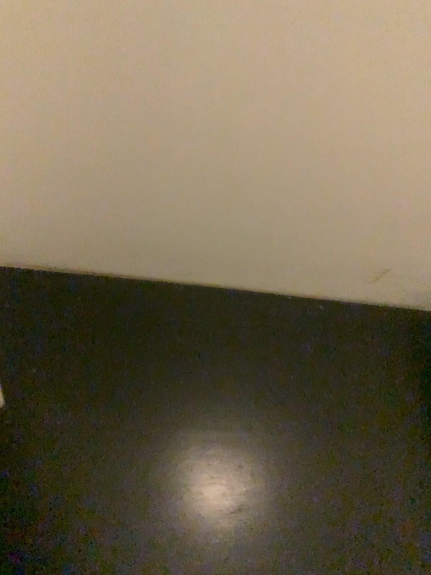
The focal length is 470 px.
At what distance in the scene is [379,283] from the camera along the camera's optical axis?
1.38 m

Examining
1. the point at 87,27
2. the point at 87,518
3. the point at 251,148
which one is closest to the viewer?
the point at 87,27

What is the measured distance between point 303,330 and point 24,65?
38.1 inches

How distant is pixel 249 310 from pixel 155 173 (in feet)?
1.78

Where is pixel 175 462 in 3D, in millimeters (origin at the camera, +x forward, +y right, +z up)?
(1097, -92, -419)

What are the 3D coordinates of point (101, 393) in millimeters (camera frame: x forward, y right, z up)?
(1138, -273, -267)

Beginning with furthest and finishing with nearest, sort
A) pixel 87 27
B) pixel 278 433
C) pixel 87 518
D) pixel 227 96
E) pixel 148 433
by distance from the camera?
1. pixel 278 433
2. pixel 148 433
3. pixel 87 518
4. pixel 227 96
5. pixel 87 27

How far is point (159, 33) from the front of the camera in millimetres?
723

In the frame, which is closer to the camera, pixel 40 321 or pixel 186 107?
pixel 186 107

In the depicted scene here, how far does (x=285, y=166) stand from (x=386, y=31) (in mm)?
306

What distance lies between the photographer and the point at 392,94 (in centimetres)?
83

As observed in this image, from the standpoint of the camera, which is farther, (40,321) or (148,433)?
(40,321)

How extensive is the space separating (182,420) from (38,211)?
1.95 feet

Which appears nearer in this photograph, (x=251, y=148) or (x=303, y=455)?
(x=251, y=148)

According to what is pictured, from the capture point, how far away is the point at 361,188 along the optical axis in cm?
103

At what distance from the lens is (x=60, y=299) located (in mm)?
1241

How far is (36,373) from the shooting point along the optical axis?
1.12m

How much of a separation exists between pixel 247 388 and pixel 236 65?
2.58ft

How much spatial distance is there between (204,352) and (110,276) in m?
0.33

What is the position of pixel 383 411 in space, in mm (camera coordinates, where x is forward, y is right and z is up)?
(1301, 464, -355)

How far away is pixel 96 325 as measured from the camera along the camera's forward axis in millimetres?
1228

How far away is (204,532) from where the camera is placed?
104 centimetres

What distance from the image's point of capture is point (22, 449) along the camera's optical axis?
3.40ft
